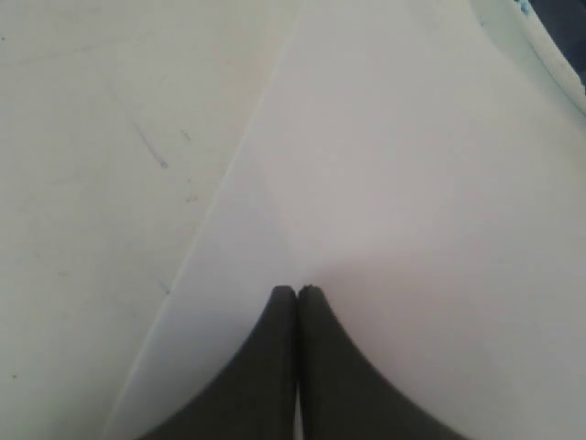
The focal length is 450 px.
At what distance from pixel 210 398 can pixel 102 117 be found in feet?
0.28

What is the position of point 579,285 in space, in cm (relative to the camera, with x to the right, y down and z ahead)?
(11.7, 3.5, 18.5)

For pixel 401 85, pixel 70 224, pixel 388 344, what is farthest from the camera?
pixel 401 85

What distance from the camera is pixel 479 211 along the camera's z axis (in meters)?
0.18

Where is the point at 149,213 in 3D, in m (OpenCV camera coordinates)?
(-0.037, 0.004, 0.119)

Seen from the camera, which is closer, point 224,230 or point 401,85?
point 224,230

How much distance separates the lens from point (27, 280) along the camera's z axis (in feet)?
0.33

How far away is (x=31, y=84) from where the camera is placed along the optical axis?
119 mm

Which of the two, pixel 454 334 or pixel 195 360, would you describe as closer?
pixel 195 360

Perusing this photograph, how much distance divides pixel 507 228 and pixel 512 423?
0.232ft

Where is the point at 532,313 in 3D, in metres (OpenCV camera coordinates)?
(0.088, 0.042, 0.167)

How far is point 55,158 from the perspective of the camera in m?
0.11

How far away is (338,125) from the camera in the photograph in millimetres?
161

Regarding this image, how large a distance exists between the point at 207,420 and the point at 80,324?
0.05 metres

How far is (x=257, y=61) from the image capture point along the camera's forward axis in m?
0.16

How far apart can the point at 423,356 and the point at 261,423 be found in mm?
92

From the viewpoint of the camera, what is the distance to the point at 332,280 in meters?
0.14

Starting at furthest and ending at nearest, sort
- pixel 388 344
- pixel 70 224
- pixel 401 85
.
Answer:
pixel 401 85
pixel 388 344
pixel 70 224

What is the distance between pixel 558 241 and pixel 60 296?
0.18 m

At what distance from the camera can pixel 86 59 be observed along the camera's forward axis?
12.8cm

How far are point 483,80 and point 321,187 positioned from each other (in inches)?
4.44

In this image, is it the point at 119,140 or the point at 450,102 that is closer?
the point at 119,140

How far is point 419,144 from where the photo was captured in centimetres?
17.6
